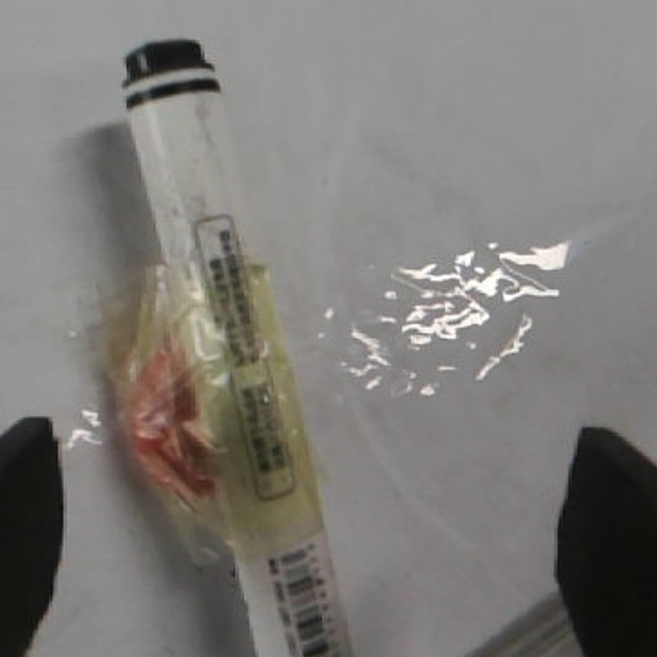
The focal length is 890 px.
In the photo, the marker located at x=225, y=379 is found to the left of the gripper.
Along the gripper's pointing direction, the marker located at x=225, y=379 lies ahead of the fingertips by 2.1 centimetres.
